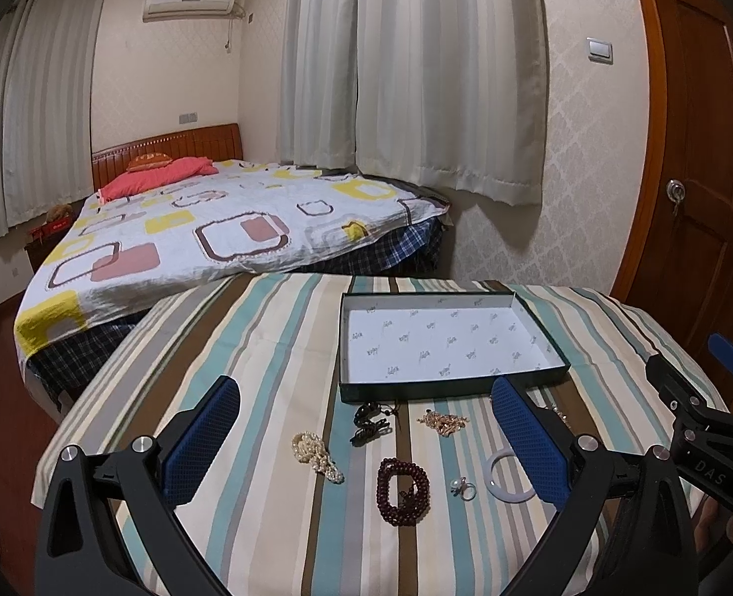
The picture puts point (403, 129) at a depth of 105.7 cm.
The camera sees point (555, 474) at a depth of 6.2 cm.
Weighing point (162, 76) against point (161, 221) for camera distance, the nearer is point (161, 221).
The difference in camera distance, point (430, 174) minus point (360, 408), is 71.0 cm.
